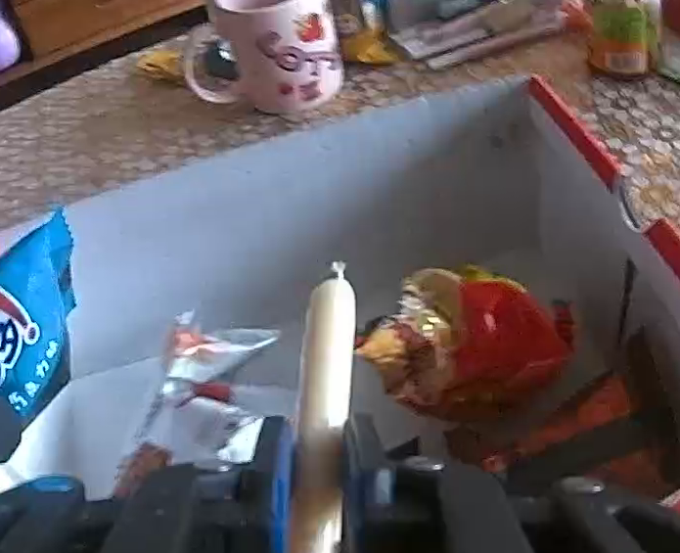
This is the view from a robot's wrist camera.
depth from camera for pixel (124, 334)
Roughly is fine.
about 0.38 metres

Depth to pixel (113, 413), please. Roughly is fine.
about 0.37 metres

Where along the depth axis is pixel (512, 426), counting from the camera? Roughly is fine.
about 0.27 metres

Is pixel (448, 115) more distant from the camera than 0.21 metres?
yes

Is it pixel (147, 332) or pixel (234, 127) that's closer to the camera?
pixel (147, 332)

What distance separates pixel (490, 545) from pixel (113, 413)? Roughly is fine.
about 0.33 metres

Could you estimate how far pixel (490, 545) is from the camera? Roughly is fine.
about 0.07 metres

How far do you reckon pixel (512, 426) is from pixel (124, 334)? Roughly is fine.
about 0.21 metres

